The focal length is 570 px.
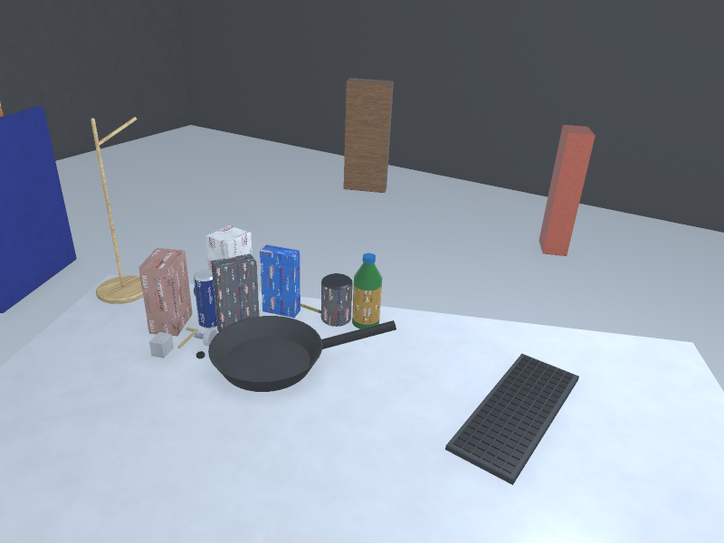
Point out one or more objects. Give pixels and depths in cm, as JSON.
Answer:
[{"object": "keyboard", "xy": [513, 418], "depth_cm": 108.4}, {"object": "bolt", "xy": [206, 336], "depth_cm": 125.5}, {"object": "can", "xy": [204, 299], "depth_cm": 129.6}, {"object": "box", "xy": [166, 290], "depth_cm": 124.9}]

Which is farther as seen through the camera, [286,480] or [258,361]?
[258,361]

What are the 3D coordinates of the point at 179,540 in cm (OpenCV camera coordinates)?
(-27.2, 40.1, 84.4)

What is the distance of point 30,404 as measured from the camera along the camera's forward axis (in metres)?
1.088

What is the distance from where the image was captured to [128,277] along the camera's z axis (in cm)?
150.9

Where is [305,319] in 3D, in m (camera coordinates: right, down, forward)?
(-0.139, 0.117, 1.392)

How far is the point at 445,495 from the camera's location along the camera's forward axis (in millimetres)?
938

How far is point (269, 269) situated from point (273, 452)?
1.574 ft

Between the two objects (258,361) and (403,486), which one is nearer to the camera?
(403,486)

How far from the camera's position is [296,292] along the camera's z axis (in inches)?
54.03

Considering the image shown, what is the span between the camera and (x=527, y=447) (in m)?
1.022

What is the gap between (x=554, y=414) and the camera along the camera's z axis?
110.3 centimetres

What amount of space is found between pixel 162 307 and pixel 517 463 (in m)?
0.813

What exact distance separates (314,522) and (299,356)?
42.7 cm

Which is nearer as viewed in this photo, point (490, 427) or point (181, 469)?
point (181, 469)

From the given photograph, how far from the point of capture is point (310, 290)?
2911mm

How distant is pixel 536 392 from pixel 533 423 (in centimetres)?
9.5

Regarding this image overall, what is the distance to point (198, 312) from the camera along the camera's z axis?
4.341ft
